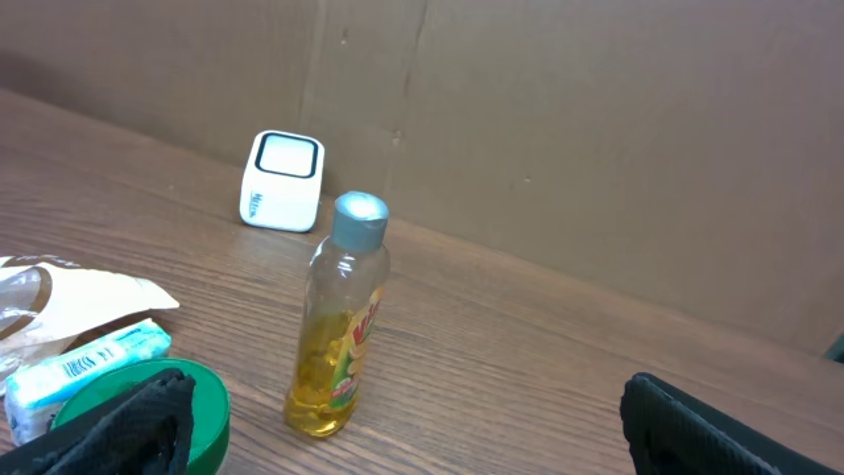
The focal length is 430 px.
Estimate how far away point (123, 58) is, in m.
0.66
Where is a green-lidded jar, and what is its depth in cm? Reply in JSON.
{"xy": [209, 440], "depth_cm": 18.0}
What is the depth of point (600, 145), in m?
0.56
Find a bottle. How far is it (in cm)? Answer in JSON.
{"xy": [350, 263], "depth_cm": 23.9}
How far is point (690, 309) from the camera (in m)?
0.61
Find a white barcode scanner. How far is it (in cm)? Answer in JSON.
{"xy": [282, 176], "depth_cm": 51.2}
